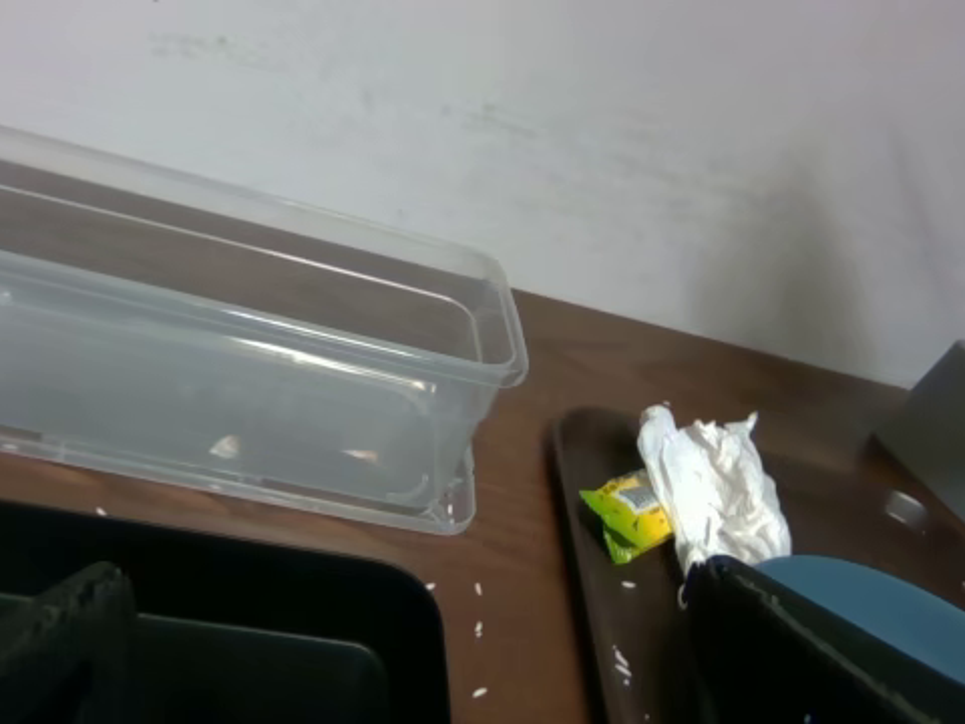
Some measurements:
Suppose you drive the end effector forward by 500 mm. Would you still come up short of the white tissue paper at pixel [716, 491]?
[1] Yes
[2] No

[2]

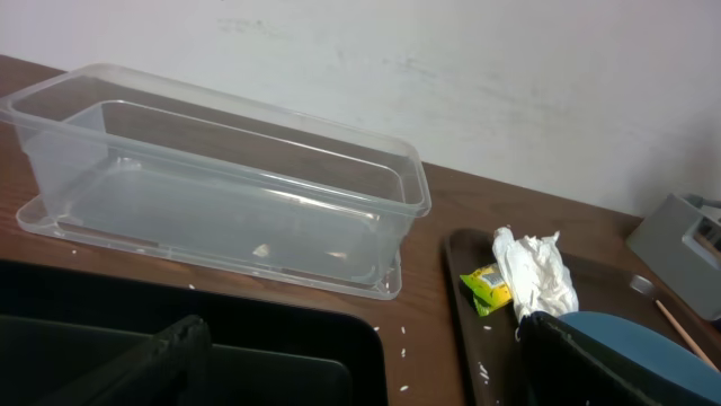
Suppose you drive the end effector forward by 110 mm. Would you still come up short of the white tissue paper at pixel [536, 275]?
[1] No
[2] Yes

[2]

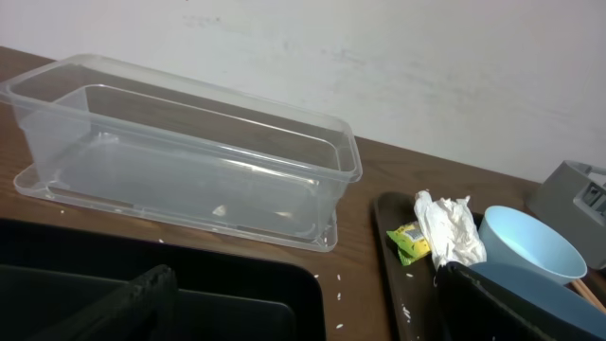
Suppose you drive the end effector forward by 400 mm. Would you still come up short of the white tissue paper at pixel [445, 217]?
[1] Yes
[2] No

[2]

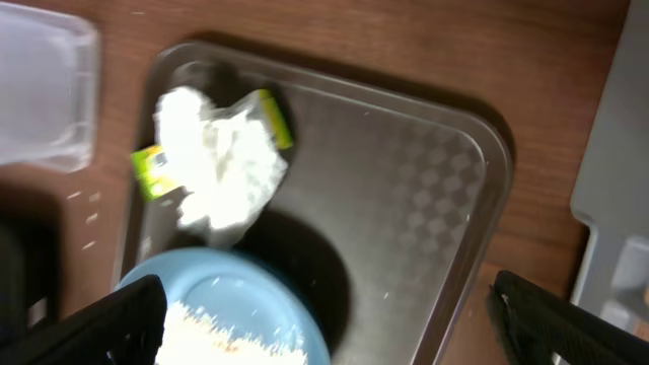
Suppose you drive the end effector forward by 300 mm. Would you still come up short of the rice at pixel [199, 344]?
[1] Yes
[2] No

[2]

